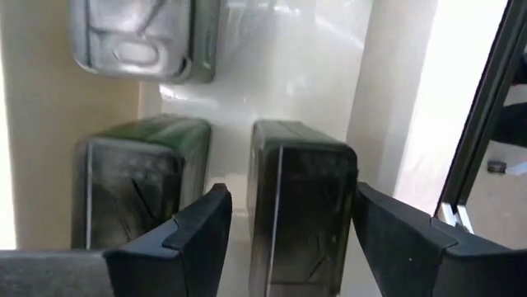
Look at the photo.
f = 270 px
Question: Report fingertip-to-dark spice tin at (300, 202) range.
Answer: approximately 24 mm

